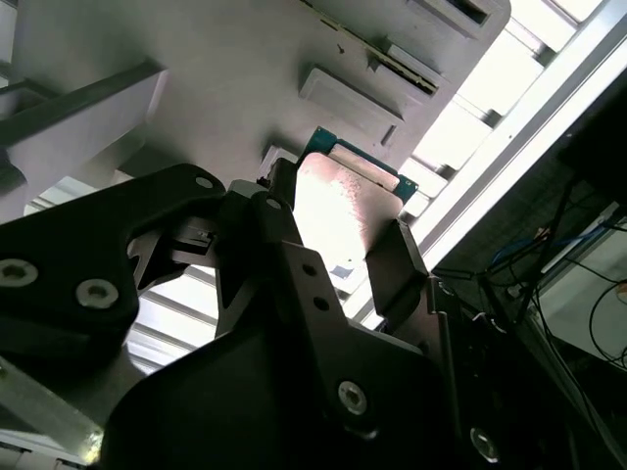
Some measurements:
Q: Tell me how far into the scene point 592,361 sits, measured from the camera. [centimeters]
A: 144.0 cm
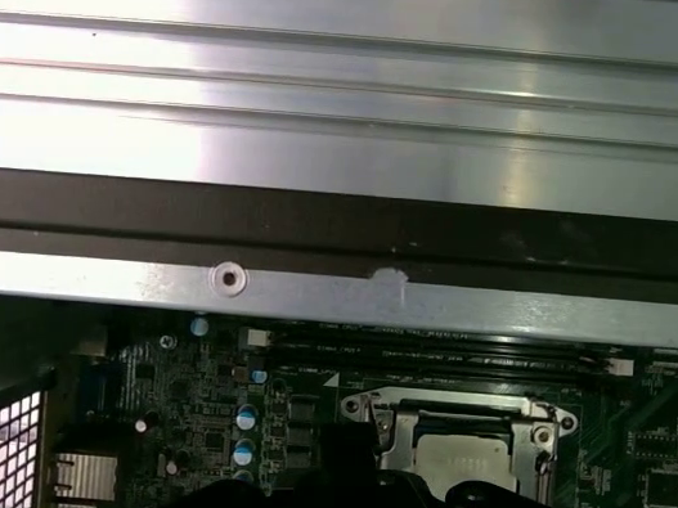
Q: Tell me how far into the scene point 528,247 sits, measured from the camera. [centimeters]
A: 7.4 cm
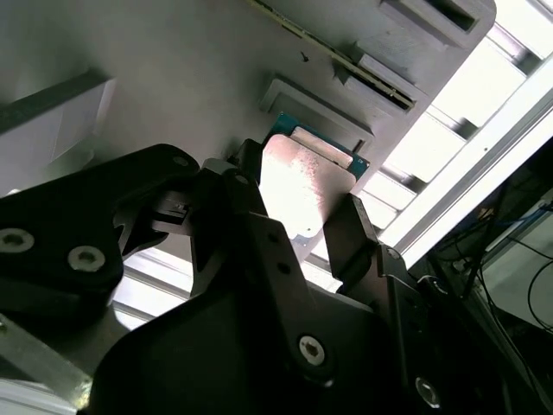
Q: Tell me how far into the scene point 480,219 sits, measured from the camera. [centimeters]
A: 111.4 cm
